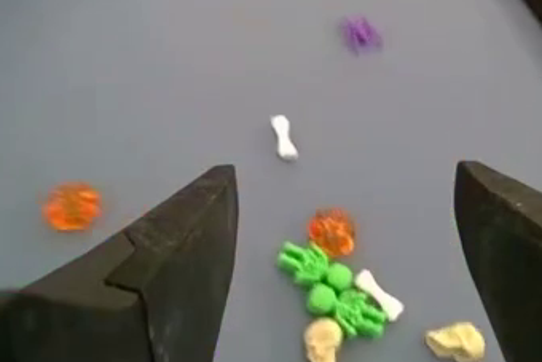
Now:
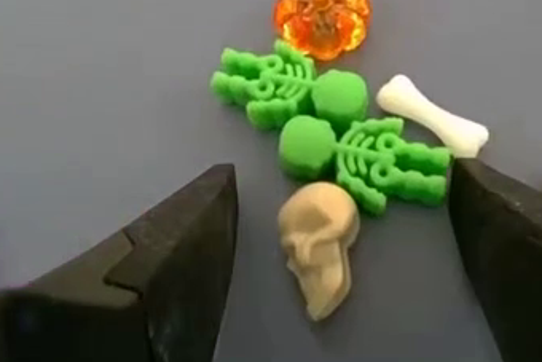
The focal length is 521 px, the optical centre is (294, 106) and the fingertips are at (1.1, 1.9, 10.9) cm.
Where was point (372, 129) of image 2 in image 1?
[352, 296]
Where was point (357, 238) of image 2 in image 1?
[339, 349]
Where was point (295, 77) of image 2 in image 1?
[320, 264]
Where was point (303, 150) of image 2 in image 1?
[321, 301]
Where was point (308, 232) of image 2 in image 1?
[322, 341]
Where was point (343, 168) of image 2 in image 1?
[338, 313]
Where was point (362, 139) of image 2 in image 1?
[347, 300]
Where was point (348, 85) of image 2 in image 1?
[344, 272]
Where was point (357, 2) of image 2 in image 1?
[351, 230]
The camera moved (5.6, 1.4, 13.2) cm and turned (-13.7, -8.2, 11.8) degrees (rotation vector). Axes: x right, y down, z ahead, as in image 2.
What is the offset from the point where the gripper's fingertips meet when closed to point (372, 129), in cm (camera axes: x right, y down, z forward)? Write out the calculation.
Match in image 1: (352, 296)
Lens distortion: small
Without the rotation = (352, 296) rotated by (13.7, 8.2, -11.8) degrees = (449, 145)
Disparity in x = 449 - 372 = 77 px
Pixels from centre = 449 - 294 = 155 px
Depth = (focal length * move right - pixels from centre * move ahead) / disparity = (521 * 5.6 - 155 * 13.2) / 77 = (2917.6 - 2046) / 77 = 871.6 / 77 = 11.3 cm
Right of the camera = (x - centre x) * depth / focal length = (372 - 294) * 11.3 / 521 = 1.7 cm
Down from the camera = (y - centre y) * depth / focal length = (129 - 106) * 11.3 / 521 = 0.5 cm
From the fingertips = (right, down, depth) - fingertips = (1.7, 0.5, 11.3) - (1.1, 1.9, 10.9) = (0.6, -1.4, 0.4) cm
Between the fingers? maybe
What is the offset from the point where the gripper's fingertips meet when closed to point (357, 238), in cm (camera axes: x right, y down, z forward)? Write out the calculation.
Match in image 1: (339, 349)
Lens distortion: small
Without the rotation = (339, 349) rotated by (13.7, 8.2, -11.8) degrees = (444, 195)
Disparity in x = 444 - 357 = 87 px
Pixels from centre = 444 - 294 = 150 px
Depth = (focal length * move right - pixels from centre * move ahead) / disparity = (521 * 5.6 - 150 * 13.2) / 87 = (2917.6 - 1980) / 87 = 937.6 / 87 = 10.8 cm
Right of the camera = (x - centre x) * depth / focal length = (357 - 294) * 10.8 / 521 = 1.3 cm
Down from the camera = (y - centre y) * depth / focal length = (238 - 106) * 10.8 / 521 = 2.7 cm
From the fingertips = (right, down, depth) - fingertips = (1.3, 2.7, 10.8) - (1.1, 1.9, 10.9) = (0.2, 0.8, -0.1) cm
Between the fingers? yes
